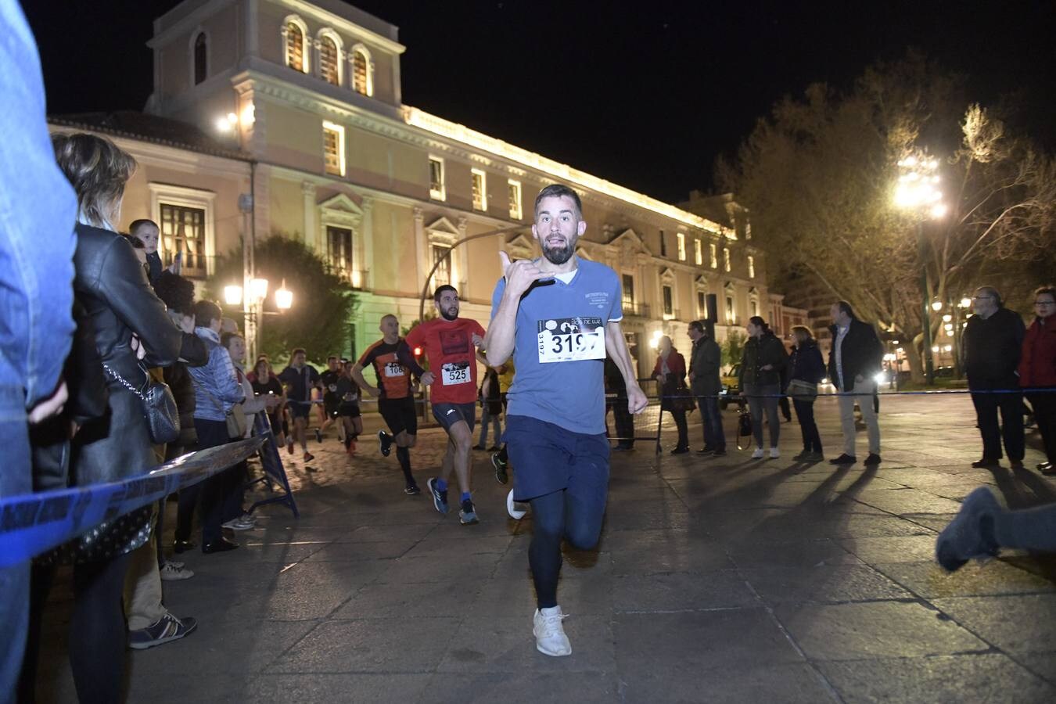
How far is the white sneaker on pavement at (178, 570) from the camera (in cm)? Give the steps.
Edge pixels: (159, 569), (194, 574)
Physical span ≈ 22.9 cm
Span in pixels = √((194 − 159)² + (574 − 569)²) = 35 px
Focal length ≈ 750 px
Depth = focal length × physical span ÷ span in pixels = 750 × 22.9 ÷ 35 = 490.7 cm
